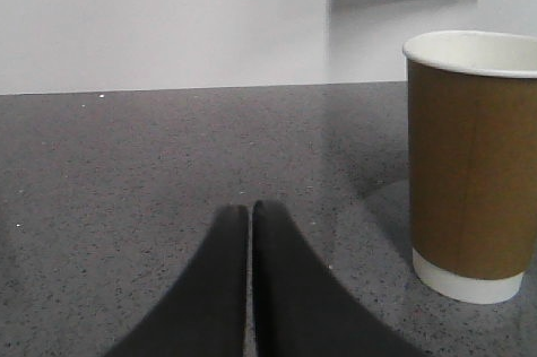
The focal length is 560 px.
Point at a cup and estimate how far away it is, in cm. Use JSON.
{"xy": [493, 163], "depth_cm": 26.2}
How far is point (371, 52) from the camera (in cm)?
69.8
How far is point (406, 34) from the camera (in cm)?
69.2
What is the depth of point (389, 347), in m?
0.068
